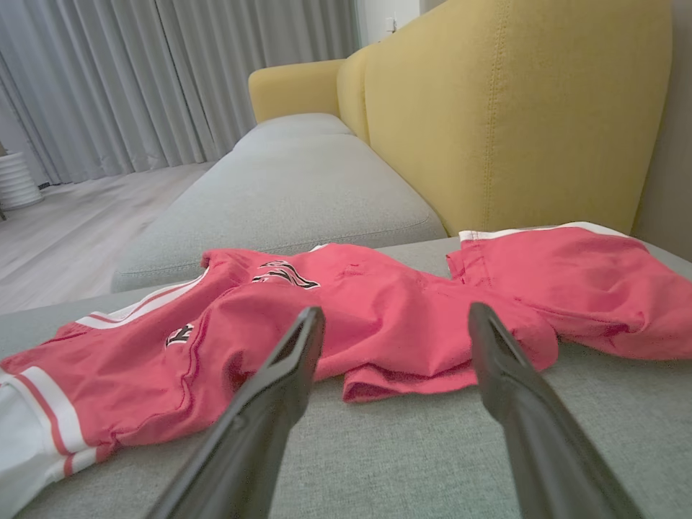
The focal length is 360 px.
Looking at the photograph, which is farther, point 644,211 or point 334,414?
point 644,211

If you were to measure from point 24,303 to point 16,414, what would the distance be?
57.71 inches

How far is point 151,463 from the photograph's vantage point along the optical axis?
0.190 meters

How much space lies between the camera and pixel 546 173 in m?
0.500

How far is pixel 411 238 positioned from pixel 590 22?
0.368 metres

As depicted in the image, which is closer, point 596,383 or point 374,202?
point 596,383

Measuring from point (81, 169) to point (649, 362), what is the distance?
429.9cm

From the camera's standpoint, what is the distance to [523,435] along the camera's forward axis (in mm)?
66

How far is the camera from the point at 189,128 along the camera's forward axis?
3499 mm

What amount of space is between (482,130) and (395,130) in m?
0.526

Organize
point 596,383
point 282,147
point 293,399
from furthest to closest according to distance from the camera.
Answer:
point 282,147, point 596,383, point 293,399

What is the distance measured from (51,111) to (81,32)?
0.701 meters

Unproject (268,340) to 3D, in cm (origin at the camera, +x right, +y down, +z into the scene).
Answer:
(-4.7, 5.0, 22.4)

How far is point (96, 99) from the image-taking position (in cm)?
332.1

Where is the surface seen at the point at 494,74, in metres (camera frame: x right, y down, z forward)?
(0.196, -0.246, 0.470)

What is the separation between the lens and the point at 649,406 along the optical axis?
16.9cm

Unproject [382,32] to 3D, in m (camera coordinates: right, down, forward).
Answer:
(0.235, -1.440, 2.346)

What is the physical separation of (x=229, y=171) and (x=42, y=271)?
118.1 centimetres

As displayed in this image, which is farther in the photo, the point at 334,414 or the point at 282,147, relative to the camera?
the point at 282,147

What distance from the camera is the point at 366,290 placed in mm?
265

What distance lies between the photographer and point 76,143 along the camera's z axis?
11.326ft

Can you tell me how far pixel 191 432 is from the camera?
198 mm

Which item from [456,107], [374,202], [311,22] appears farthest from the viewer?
[311,22]
